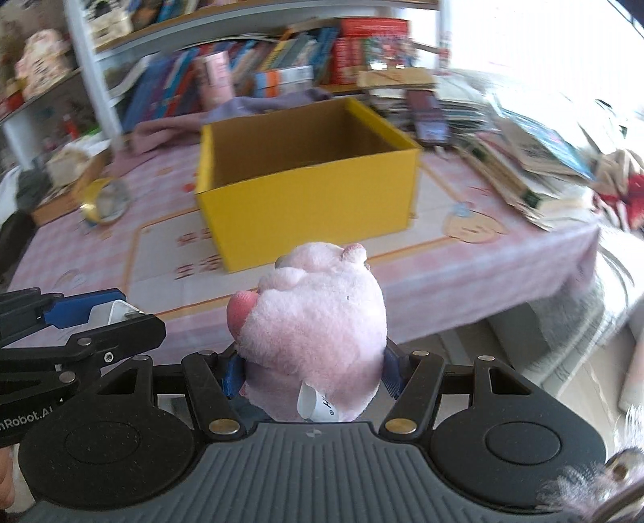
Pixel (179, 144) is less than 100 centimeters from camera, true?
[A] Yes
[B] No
[A] Yes
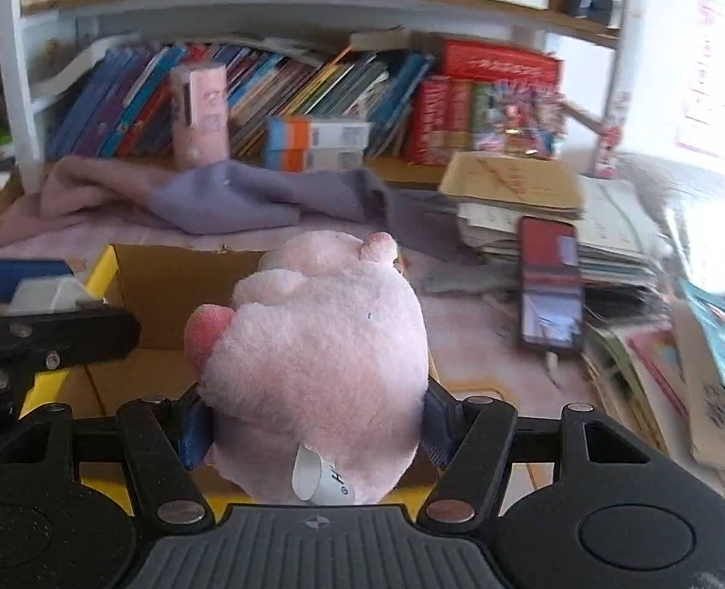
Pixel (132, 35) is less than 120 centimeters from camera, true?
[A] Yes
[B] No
[A] Yes
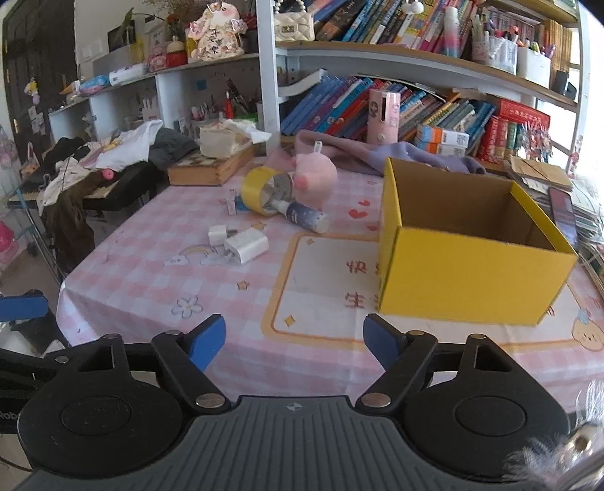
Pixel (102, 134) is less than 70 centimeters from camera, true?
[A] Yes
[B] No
[B] No
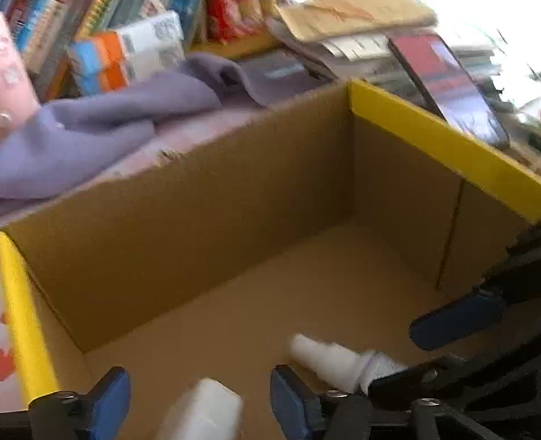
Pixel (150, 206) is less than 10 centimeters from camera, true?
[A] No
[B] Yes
[A] No
